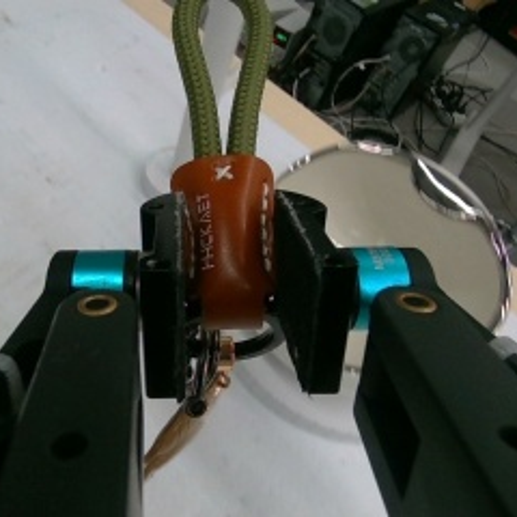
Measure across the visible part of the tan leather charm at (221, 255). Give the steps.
True span ≈ 4.2 cm
Opposite edges: (221, 156), (221, 328)
Span in the image = 328 - 156 = 172 px
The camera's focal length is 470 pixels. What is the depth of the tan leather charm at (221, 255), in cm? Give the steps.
Distance from the camera = focal length · true span / span in the image = 470 · 4.2 / 172 = 11.5 cm
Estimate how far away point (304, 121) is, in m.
0.47
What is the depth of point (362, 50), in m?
1.52
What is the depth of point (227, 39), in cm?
25.2
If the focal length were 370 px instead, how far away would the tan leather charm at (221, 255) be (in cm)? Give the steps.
Distance from the camera = focal length · true span / span in the image = 370 · 4.2 / 172 = 9.0 cm
